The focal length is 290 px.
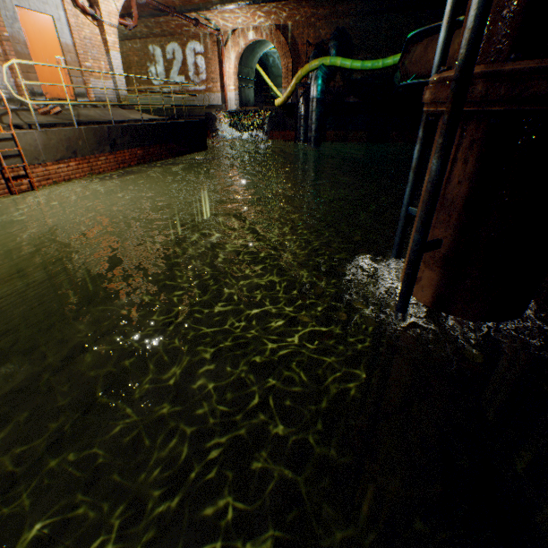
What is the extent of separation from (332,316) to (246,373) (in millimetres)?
3298

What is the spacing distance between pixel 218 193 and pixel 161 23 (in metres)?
9.80

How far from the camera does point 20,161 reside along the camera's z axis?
6112mm

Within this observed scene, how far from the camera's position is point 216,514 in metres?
4.67

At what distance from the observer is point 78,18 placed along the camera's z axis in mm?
8965

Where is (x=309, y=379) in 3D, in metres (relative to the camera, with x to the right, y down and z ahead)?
(0.83, 2.47, 6.78)

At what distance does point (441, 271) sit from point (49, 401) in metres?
7.64

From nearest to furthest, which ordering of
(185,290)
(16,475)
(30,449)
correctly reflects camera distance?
1. (16,475)
2. (30,449)
3. (185,290)

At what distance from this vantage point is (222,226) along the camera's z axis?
14.2 meters

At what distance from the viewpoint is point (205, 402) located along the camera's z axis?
6.43m

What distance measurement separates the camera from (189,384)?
684 cm

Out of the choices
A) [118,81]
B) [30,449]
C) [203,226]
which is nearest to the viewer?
[30,449]

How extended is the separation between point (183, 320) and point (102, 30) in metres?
10.3

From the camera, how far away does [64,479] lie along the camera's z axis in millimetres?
4988

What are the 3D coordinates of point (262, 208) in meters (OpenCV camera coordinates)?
(-0.70, -4.05, 17.55)

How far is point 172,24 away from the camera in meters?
16.2

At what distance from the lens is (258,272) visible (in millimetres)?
11412

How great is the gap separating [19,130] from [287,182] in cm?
1312

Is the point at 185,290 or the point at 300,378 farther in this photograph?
the point at 185,290

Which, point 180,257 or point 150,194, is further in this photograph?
point 180,257

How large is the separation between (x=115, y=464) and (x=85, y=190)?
669cm

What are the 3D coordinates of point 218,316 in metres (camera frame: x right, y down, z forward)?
(-1.78, 1.34, 9.06)
